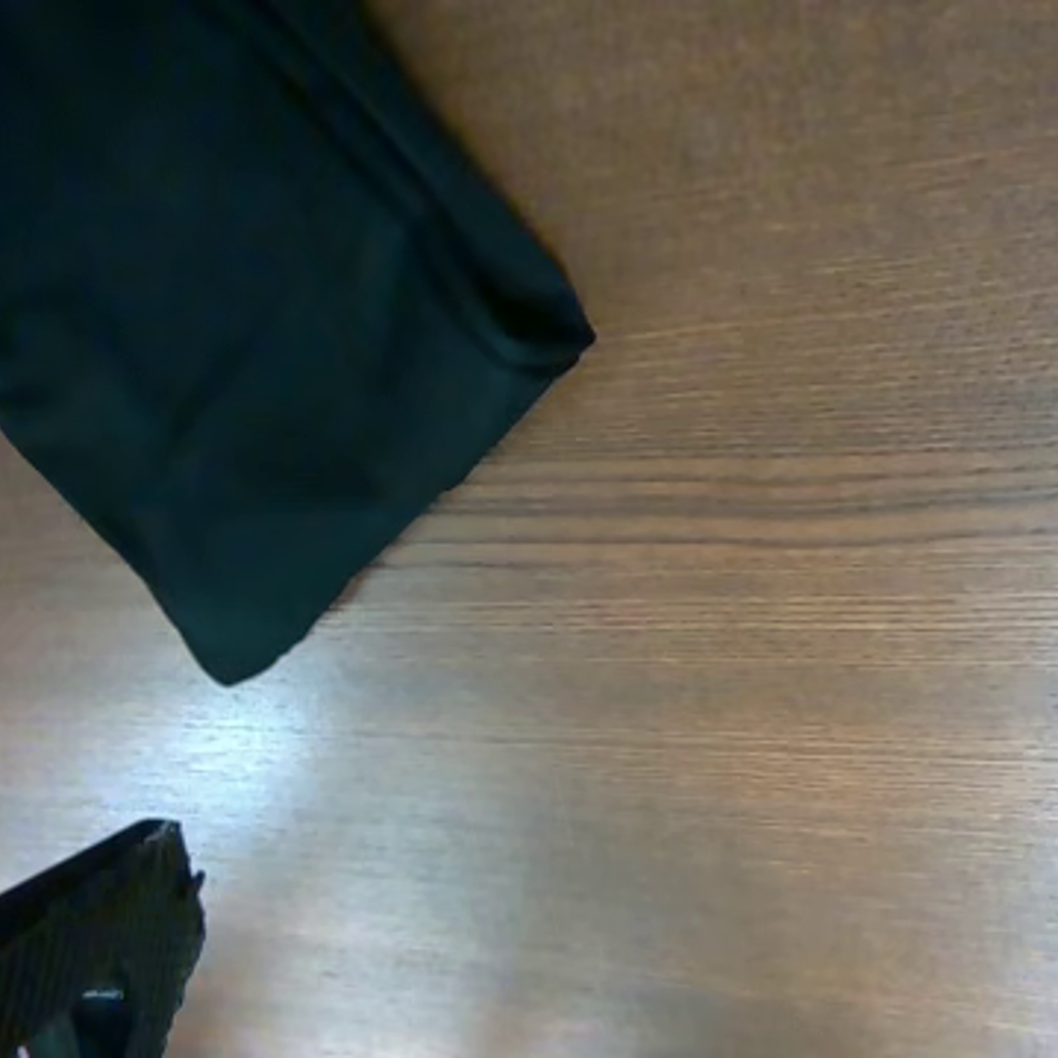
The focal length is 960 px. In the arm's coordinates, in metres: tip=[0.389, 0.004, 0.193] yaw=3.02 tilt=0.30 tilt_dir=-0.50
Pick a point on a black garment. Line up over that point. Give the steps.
Black garment: at (148, 192)
Spot straight below the gripper: (834, 437)
Error right in the picture ≈ -0.230 m
Error up in the picture ≈ 0.070 m
Picture right, in the arm's axes = (cos(yaw), sin(yaw)) = (cos(3.02), sin(3.02)) = (-0.993, 0.121)
Picture up, in the arm's axes = (-sin(yaw), cos(yaw)) = (-0.121, -0.993)
Move = error right * picture right + error up * picture up = -0.230 * (-0.993, 0.121) + 0.070 * (-0.121, -0.993) = (0.220, -0.097) m
Target = tip + move = (0.389, 0.004) + (0.220, -0.097) = (0.609, -0.093) m
Length of the move = sqrt(0.220^2 + (-0.097)^2) = 0.240 m
Lined up before the move (within 0.02 m)? 0.240 >= 0.02, so no
